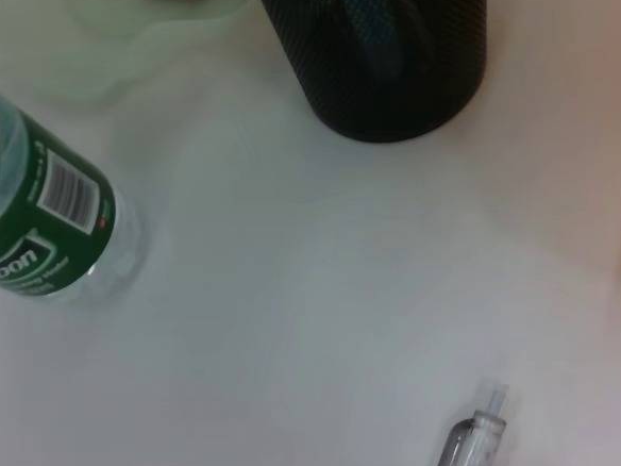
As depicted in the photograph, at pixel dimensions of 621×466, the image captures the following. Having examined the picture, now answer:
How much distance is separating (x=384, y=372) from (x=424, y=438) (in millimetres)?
27

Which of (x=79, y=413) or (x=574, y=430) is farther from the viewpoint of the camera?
(x=79, y=413)

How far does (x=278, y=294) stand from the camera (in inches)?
10.30

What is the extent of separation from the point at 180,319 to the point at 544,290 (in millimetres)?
144

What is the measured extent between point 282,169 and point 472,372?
0.12 meters

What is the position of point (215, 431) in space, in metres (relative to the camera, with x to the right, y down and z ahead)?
(-0.037, 0.076, 0.249)

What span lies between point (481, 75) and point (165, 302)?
0.16 metres

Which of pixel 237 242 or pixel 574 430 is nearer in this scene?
pixel 574 430

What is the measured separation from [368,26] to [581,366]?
13.6cm

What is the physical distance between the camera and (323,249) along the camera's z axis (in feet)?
0.86

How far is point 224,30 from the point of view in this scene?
0.31 m

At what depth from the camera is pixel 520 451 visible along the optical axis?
220mm

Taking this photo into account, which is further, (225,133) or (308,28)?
(225,133)

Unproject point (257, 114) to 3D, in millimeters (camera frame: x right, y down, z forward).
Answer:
(-24, -54, 294)

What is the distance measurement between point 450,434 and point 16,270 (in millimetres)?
164

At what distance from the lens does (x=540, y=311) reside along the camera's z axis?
234 millimetres

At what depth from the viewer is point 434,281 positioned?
24.7 cm

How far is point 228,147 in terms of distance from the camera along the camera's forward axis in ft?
0.96

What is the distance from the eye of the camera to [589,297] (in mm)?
232

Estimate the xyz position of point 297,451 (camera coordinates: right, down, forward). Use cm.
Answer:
(-0.5, 8.1, 23.9)

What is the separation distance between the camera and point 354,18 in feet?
0.67
